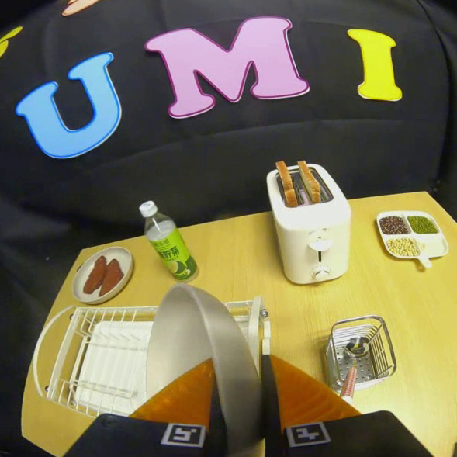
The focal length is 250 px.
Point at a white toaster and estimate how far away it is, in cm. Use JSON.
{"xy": [312, 223], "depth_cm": 35.8}
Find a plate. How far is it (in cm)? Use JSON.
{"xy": [115, 251], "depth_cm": 62.6}
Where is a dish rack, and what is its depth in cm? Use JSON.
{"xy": [95, 383], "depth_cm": 35.8}
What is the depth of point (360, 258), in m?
0.487
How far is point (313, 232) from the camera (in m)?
0.362
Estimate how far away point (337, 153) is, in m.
0.621
